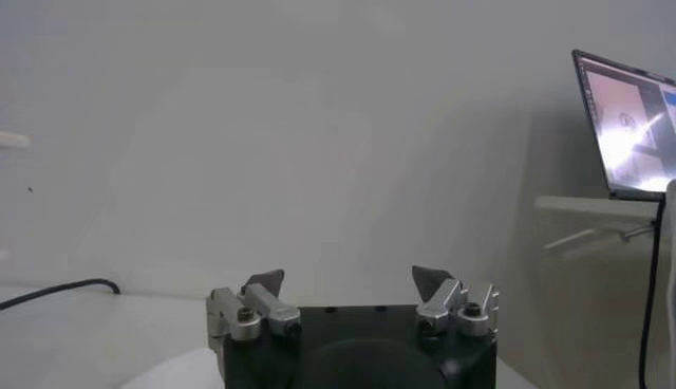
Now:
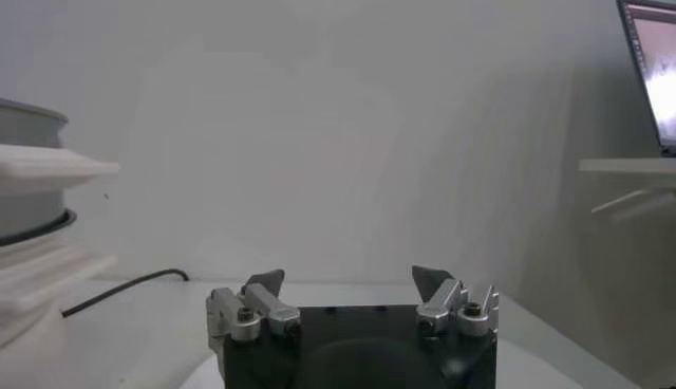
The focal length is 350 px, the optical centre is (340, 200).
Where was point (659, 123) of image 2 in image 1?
[607, 168]
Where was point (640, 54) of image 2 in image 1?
[591, 102]
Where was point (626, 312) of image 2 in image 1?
[570, 348]
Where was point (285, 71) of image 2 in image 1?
[252, 76]
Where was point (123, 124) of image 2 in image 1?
[61, 111]
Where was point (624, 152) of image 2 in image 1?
[574, 193]
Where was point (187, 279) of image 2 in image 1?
[118, 291]
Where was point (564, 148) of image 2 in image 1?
[521, 184]
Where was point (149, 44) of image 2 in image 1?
[103, 29]
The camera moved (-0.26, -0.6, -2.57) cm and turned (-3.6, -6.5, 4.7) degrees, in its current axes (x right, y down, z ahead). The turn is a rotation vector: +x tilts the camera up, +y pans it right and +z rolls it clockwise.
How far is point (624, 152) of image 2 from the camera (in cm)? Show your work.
Match in image 1: (574, 193)
Lens distortion: small
With the camera's turn undone = (574, 193) rotated by (3.6, 6.5, -4.7) degrees = (635, 147)
Parallax in x = 635 - 624 = 11 px
Pixels from centre = 635 - 340 = 295 px
Depth = (focal length × move right - pixels from centre × move ahead) / parallax = (350 × (-0.26) - 295 × (-2.57)) / 11 = (-91 - (-758.15)) / 11 = 667.15 / 11 = 60.6 cm
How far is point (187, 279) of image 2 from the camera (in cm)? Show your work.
Match in image 1: (118, 291)
Lens distortion: small
With the camera's turn undone = (118, 291) rotated by (3.6, 6.5, -4.7) degrees = (179, 278)
Parallax in x = 179 - 187 = -8 px, too small to triangulate
Estimated depth ≈ 55.6 cm
